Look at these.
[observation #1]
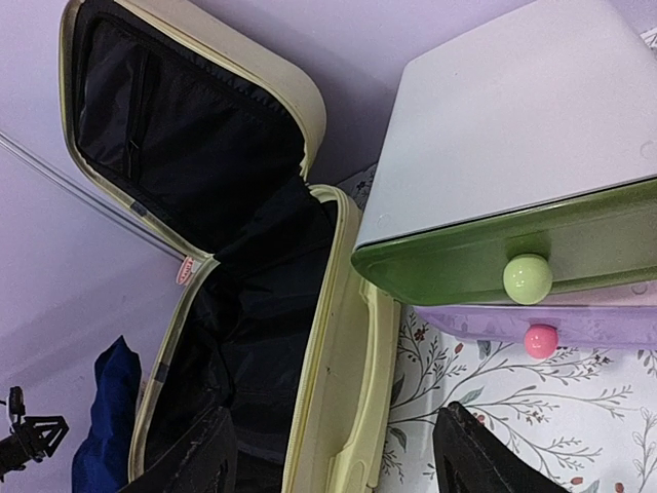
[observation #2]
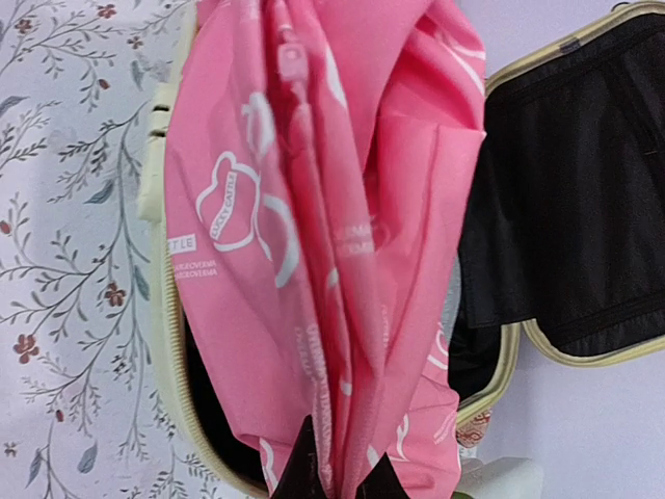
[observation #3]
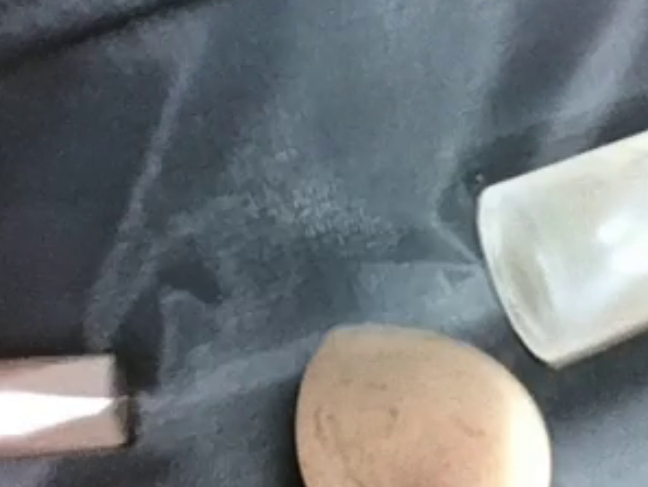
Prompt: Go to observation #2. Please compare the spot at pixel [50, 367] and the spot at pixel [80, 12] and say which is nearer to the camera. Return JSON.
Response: {"value": "spot at pixel [50, 367]"}

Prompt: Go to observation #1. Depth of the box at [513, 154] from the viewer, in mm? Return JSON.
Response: {"value_mm": 142}

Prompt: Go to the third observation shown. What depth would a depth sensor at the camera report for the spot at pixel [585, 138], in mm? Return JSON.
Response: {"value_mm": 146}

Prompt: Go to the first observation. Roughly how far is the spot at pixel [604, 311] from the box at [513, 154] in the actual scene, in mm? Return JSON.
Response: {"value_mm": 97}

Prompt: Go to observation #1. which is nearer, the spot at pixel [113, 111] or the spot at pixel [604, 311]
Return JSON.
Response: {"value": "spot at pixel [604, 311]"}

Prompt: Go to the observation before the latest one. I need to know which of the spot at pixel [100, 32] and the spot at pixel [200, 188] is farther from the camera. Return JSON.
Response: {"value": "spot at pixel [100, 32]"}

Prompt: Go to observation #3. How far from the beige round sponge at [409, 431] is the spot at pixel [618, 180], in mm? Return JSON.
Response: {"value_mm": 68}

